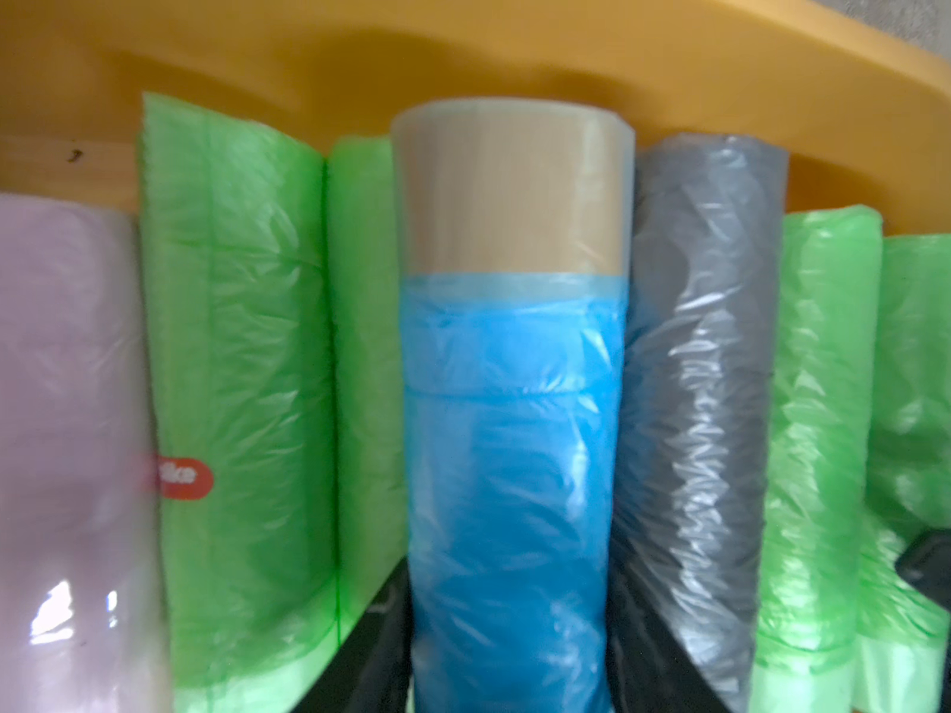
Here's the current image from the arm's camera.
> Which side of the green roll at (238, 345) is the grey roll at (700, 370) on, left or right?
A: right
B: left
A
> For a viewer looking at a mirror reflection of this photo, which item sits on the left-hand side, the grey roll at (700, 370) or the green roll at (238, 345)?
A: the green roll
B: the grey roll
B
